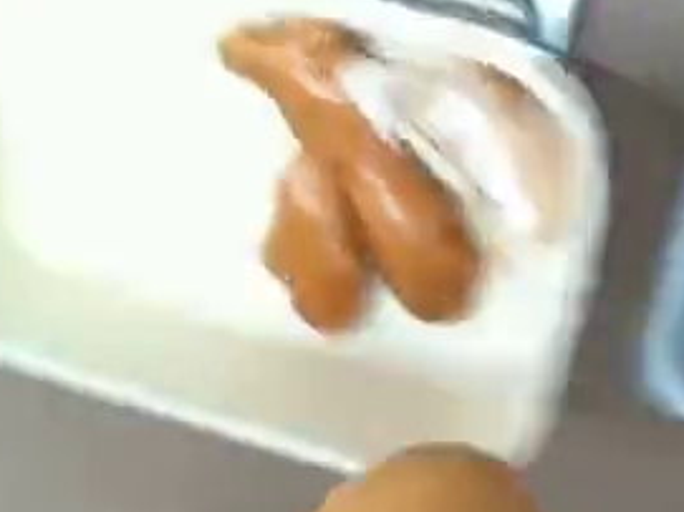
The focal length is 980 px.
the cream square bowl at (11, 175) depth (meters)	0.323
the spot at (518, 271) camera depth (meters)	0.271
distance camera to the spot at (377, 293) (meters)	0.295
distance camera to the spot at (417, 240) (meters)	0.272
